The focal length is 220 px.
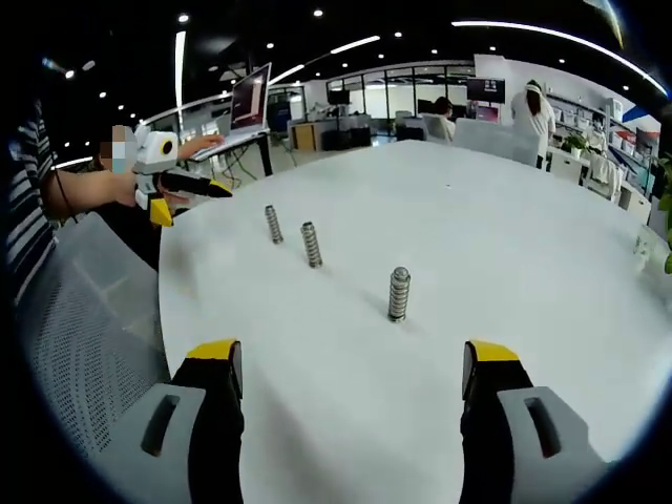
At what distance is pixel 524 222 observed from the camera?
0.307m

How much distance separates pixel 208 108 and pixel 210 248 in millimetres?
5656

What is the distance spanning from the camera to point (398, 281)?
6.47 inches

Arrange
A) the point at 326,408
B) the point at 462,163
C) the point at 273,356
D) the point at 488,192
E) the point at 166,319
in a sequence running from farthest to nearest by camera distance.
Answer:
the point at 462,163, the point at 488,192, the point at 166,319, the point at 273,356, the point at 326,408

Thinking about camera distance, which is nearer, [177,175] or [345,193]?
[177,175]

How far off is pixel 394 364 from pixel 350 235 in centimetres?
19.8

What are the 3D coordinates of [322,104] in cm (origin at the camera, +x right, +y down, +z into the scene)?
(-58.6, -382.3, 499.3)

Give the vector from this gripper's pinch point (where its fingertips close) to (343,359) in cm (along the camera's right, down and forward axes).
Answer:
(-0.5, 2.7, 3.7)

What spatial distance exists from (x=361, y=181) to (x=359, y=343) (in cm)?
42.0

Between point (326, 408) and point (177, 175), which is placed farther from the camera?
point (177, 175)

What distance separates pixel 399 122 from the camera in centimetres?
430.1

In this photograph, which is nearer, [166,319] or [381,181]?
[166,319]

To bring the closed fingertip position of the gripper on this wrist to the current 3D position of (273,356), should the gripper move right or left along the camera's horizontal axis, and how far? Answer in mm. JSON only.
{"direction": "left", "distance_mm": 65}

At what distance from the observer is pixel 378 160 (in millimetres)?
693

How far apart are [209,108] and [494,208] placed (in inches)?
231.77

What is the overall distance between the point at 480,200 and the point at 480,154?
0.590 metres

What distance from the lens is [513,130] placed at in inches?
27.72

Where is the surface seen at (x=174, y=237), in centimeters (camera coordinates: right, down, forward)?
(-37.9, -2.4, 38.9)

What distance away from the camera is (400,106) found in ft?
15.155

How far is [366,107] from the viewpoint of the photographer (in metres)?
4.980

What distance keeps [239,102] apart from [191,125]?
4903 mm

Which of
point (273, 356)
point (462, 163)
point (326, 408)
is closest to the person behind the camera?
point (326, 408)

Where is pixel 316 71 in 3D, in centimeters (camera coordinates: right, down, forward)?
(-76.2, -473.8, 454.3)

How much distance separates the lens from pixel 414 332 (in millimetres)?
176

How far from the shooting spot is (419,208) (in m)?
0.370

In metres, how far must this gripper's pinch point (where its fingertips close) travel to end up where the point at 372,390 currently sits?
0.047

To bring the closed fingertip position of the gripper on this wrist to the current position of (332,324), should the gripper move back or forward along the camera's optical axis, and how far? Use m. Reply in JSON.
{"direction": "forward", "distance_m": 0.068}
